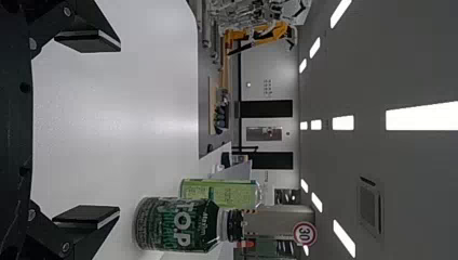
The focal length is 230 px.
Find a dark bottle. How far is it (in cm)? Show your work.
Location: (180, 224)
Endpoints: (134, 223), (242, 227)
Span in pixels = sqrt((242 - 134)^2 + (227 - 223)^2) = 108 px
Physical span: about 13.3 cm
Depth = focal length * physical span / span in pixels = 230 * 13.3 / 108 = 28.3 cm
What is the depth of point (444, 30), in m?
2.357
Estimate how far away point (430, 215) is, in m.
2.518
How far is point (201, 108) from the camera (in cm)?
454.1
